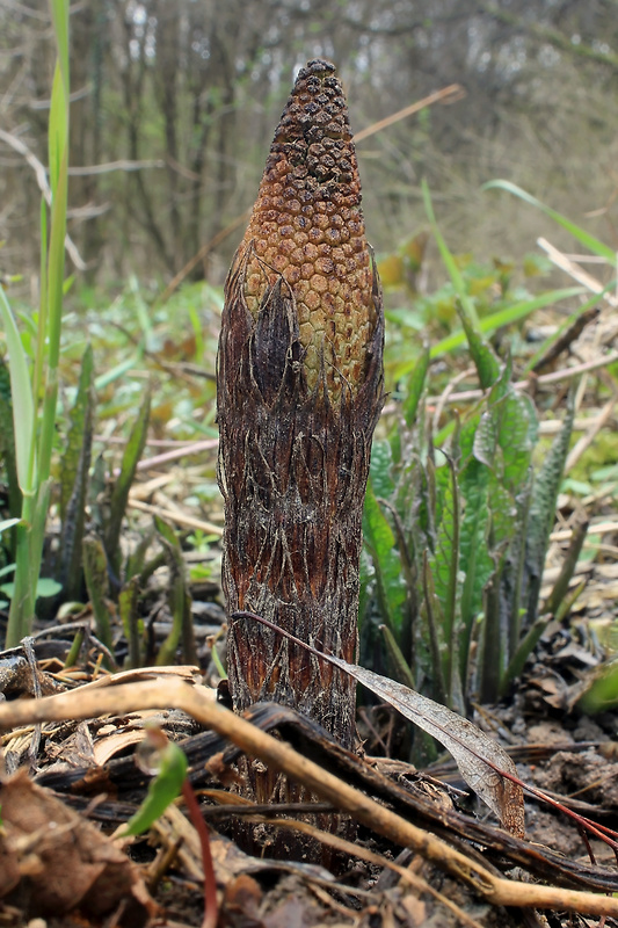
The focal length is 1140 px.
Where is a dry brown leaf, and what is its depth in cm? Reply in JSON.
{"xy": [457, 744], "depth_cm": 13.3}
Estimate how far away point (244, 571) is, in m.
0.132
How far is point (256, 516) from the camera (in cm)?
12.9
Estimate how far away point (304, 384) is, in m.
0.124
